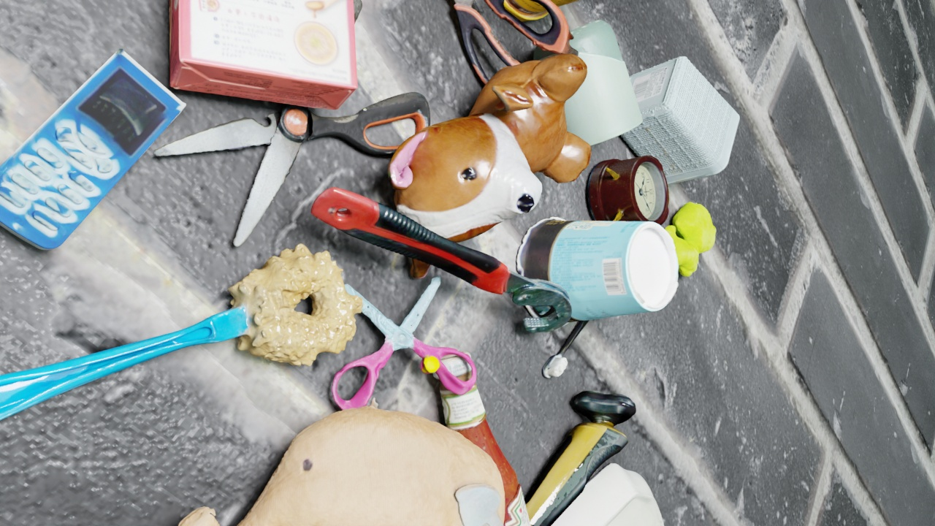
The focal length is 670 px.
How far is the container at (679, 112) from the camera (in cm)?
75.7
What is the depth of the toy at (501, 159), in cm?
54.6
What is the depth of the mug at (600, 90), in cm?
65.6
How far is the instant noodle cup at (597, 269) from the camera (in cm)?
62.7
